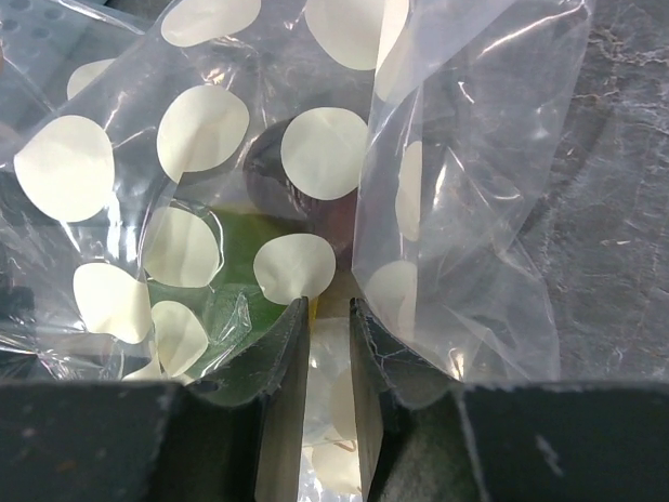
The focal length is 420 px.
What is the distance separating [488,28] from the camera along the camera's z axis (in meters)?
0.143

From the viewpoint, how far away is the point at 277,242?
143 mm

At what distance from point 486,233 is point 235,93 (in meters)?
0.100

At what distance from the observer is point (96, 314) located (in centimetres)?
14.3

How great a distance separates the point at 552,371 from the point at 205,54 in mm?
163

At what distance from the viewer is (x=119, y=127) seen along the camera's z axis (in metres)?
0.134

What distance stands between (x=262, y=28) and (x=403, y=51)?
49mm

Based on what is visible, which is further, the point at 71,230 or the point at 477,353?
the point at 477,353

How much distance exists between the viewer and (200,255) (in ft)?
0.464

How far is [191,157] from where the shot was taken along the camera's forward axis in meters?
0.135

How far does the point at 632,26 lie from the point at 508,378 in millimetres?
123

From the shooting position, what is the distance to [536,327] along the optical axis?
0.153m

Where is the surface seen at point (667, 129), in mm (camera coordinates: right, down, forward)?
(101, -37, 127)

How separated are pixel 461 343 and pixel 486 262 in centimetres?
3.2

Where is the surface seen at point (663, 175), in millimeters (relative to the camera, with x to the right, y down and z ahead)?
(101, -23, 130)

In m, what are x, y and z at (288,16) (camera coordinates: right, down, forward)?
(-0.016, -0.080, 0.144)

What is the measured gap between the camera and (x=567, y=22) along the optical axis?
13.5 cm

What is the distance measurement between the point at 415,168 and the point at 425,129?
15 millimetres

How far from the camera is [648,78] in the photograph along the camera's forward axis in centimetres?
12.8
